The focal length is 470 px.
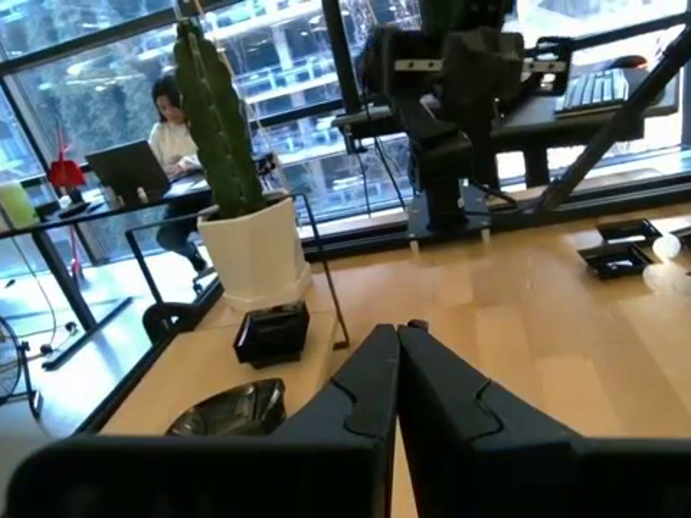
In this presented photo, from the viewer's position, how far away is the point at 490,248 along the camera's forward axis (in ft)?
2.229

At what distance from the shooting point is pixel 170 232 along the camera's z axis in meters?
2.623

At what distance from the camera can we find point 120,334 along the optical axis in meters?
2.817

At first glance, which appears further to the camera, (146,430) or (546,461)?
(146,430)

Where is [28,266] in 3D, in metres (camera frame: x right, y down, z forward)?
(-2.227, 0.056, 3.293)

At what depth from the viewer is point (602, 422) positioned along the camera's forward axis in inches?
13.74

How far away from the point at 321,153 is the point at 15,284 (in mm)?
2561

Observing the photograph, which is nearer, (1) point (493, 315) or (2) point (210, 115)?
(1) point (493, 315)

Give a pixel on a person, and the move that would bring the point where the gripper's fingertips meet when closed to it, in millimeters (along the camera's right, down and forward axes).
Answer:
[172,121], offset (-932, -749, 2383)

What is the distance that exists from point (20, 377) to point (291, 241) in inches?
93.91

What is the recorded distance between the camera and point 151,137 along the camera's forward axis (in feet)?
8.148

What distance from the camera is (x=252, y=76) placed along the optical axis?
3.246 m

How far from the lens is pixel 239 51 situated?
10.506 feet

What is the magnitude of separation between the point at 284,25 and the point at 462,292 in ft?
9.961

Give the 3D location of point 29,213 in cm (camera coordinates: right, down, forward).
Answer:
(-155.6, -22.3, 231.4)

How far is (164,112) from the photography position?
2.472 metres

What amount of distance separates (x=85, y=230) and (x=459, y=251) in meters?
3.691

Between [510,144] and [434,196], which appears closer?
[434,196]
